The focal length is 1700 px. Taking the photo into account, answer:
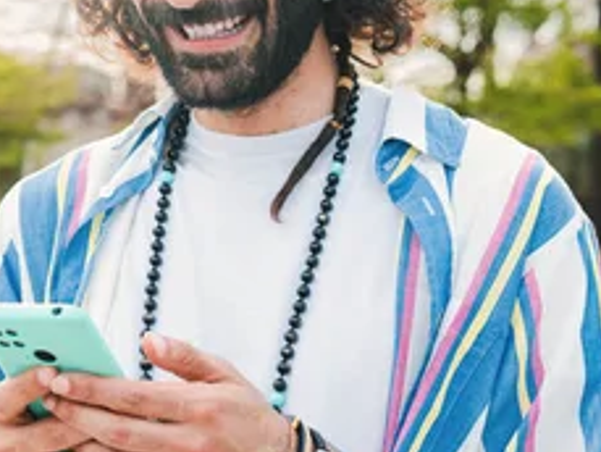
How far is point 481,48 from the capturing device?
2659 centimetres

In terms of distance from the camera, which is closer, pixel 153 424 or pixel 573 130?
pixel 153 424

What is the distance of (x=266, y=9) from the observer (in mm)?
2014

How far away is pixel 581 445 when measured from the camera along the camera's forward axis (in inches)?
69.8

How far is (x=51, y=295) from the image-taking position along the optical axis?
2.06m

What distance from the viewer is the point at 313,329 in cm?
192

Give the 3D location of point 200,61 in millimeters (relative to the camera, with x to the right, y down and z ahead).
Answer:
(-117, -193, 1997)

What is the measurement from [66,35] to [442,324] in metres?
15.5

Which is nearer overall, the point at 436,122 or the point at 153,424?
the point at 153,424

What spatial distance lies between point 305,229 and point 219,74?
21 cm

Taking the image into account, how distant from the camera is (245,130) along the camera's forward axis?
82.3 inches

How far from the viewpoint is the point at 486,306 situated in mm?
1816

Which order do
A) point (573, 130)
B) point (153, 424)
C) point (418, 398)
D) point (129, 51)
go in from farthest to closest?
point (573, 130), point (129, 51), point (418, 398), point (153, 424)

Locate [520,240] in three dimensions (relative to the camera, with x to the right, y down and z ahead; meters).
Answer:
(0.24, 0.02, 1.86)

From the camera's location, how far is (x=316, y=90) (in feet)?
6.95

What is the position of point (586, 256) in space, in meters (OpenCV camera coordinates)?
(0.31, 0.03, 1.87)

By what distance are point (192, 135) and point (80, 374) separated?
0.66 m

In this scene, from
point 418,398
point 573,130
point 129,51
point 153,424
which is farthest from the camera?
point 573,130

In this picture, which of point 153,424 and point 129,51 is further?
point 129,51

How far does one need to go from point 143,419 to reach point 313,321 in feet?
1.39

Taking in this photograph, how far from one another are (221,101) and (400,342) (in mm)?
367

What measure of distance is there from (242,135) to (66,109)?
30.2m

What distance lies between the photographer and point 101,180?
2.15 meters
